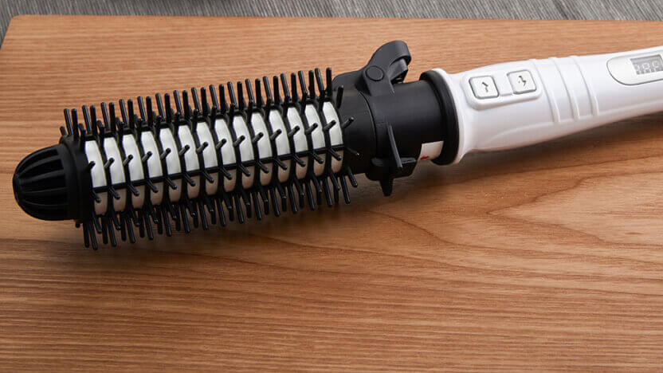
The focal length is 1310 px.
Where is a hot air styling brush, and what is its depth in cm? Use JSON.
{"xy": [362, 131], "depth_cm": 55.8}
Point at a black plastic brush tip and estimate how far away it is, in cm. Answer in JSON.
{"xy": [47, 184], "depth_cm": 52.8}
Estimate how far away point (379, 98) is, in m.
0.566
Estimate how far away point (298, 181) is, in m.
0.563
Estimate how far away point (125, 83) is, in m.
0.636
